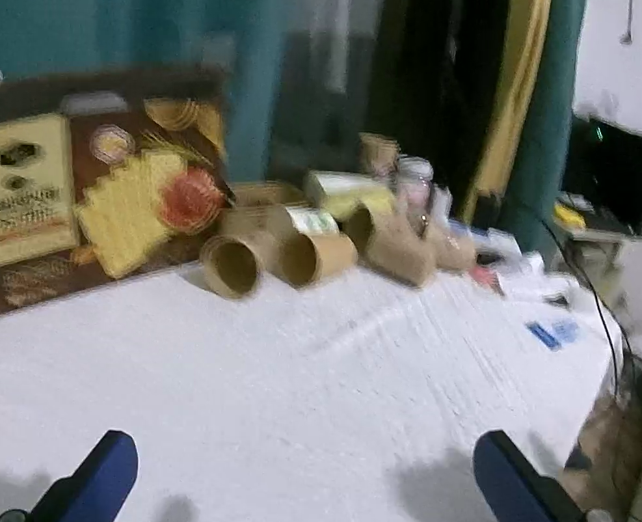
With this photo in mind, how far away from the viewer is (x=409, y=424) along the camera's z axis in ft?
1.06

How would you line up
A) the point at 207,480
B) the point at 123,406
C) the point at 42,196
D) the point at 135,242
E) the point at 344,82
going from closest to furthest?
the point at 207,480
the point at 123,406
the point at 42,196
the point at 135,242
the point at 344,82

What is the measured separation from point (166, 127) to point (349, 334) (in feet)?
1.03

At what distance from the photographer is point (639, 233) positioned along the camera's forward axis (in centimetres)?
140.2

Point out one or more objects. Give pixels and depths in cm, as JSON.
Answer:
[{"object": "white-clothed table", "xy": [283, 408], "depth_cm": 32.1}, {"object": "brown biscuit box", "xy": [88, 187], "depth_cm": 38.5}]

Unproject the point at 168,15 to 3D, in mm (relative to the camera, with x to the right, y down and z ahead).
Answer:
(-206, -354, 459)

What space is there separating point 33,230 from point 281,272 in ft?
1.02

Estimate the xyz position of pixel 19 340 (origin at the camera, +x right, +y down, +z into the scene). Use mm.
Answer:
(-319, 73, 329)

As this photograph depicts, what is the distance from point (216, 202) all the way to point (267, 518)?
39.1 centimetres

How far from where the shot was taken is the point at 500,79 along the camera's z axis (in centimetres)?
98.5

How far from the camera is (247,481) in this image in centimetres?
25.0

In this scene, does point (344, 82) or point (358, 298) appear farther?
point (344, 82)

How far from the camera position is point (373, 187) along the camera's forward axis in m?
0.64

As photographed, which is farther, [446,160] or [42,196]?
[446,160]

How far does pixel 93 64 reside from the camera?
431 mm

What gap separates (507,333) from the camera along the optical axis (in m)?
0.47

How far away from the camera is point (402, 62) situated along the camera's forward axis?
3.952ft

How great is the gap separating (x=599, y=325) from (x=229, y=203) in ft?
2.04
